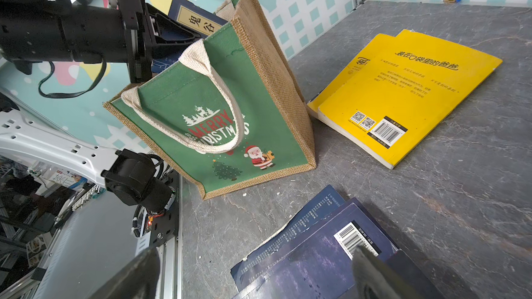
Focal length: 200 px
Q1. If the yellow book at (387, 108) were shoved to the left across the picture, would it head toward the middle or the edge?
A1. The middle

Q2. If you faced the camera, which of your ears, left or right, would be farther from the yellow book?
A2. Right

